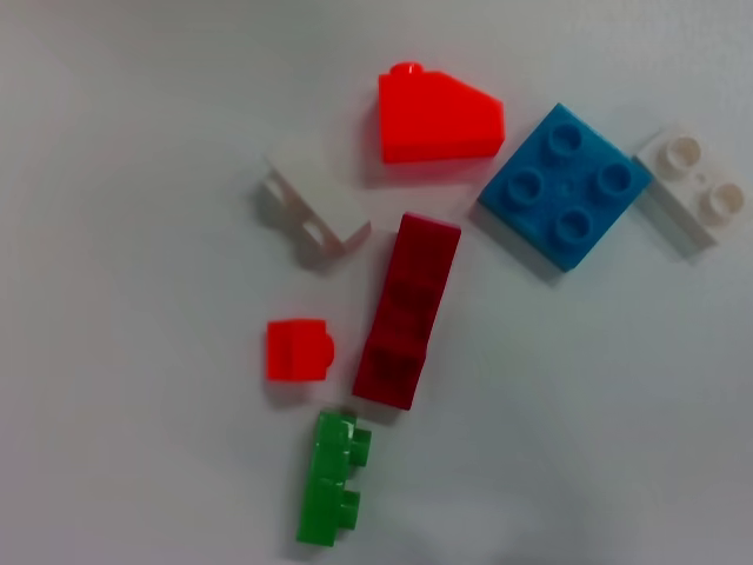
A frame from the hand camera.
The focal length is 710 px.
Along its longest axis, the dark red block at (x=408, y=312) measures 5 centimeters.
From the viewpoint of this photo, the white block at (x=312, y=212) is 18 centimeters away.
